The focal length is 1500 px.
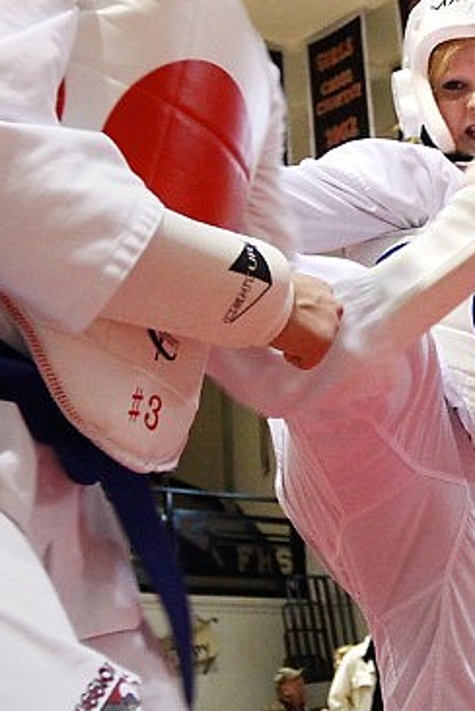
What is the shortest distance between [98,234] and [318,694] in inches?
571

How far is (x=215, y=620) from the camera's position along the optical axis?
49.8ft

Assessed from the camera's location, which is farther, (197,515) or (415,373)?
(197,515)

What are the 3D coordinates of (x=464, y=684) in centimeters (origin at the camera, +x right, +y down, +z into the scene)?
(36, 53, 241)

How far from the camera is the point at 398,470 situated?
2.43 meters

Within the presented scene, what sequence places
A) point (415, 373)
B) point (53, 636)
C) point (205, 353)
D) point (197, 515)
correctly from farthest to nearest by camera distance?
1. point (197, 515)
2. point (415, 373)
3. point (205, 353)
4. point (53, 636)

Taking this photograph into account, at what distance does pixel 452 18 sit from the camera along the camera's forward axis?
3012 mm

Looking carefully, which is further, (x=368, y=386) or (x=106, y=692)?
(x=368, y=386)

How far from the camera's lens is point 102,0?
158 cm

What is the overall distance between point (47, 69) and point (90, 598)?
52 cm

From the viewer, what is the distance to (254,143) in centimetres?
180

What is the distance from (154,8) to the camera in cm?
161

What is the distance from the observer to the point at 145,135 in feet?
5.21

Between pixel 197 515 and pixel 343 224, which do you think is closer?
pixel 343 224

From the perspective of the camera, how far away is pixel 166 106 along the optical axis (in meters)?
1.61

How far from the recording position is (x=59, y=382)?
1.44 meters

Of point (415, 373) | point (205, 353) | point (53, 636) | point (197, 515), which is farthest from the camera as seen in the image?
point (197, 515)

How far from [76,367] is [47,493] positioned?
0.13 metres

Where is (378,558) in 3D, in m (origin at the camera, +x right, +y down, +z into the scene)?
(0.23, 0.34, 2.49)

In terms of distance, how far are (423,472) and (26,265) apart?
121cm

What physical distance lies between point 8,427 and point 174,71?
459mm

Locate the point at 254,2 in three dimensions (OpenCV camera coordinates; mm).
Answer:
(112, -2436, 10486)

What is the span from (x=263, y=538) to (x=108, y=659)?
15.8 m
